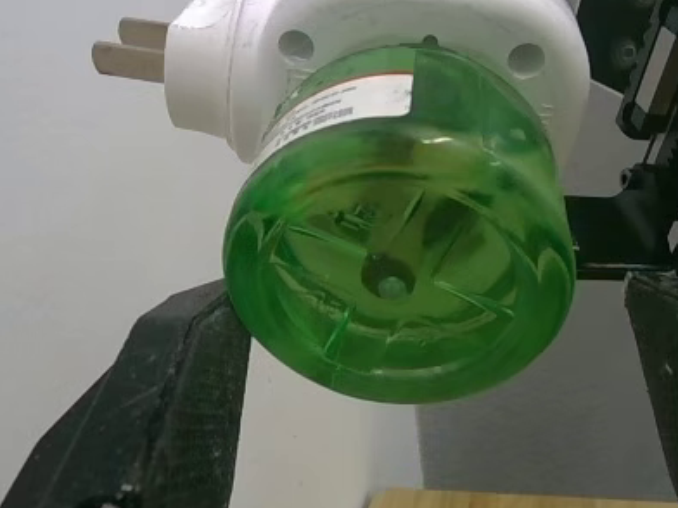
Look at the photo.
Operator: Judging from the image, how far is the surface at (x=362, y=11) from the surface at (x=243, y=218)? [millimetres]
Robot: As the crow flies, the surface at (x=362, y=11) to the surface at (x=243, y=218) is 37 millimetres.
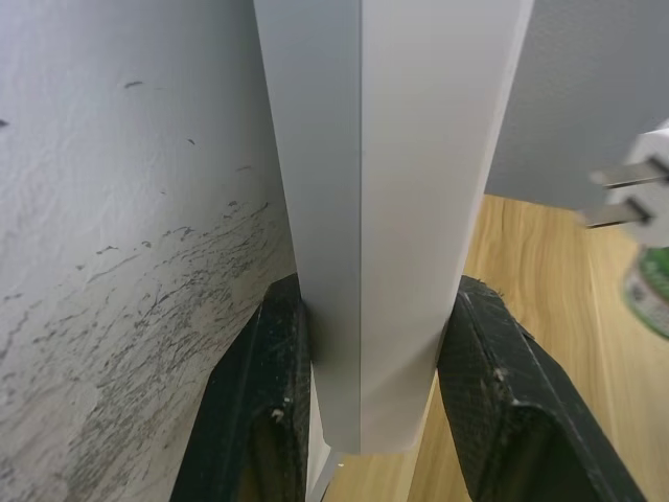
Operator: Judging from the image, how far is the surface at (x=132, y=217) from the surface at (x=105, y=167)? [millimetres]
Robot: As the crow flies, the surface at (x=132, y=217) to the surface at (x=105, y=167) is 10 millimetres.
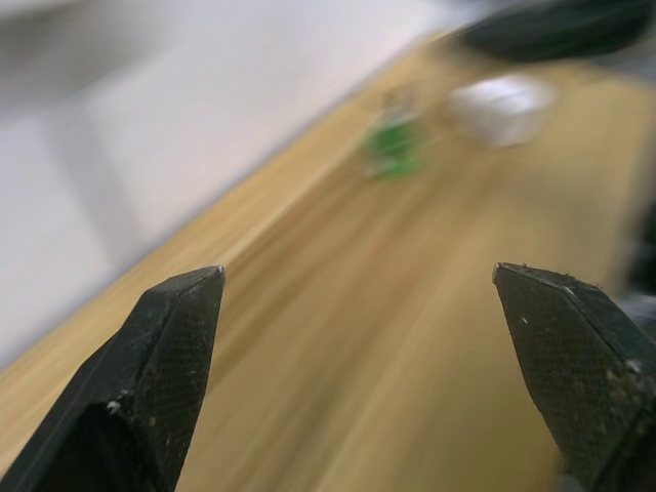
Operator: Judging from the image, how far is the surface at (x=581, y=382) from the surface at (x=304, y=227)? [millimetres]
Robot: As the crow flies, the surface at (x=581, y=382) to the surface at (x=304, y=227) is 291 millimetres.
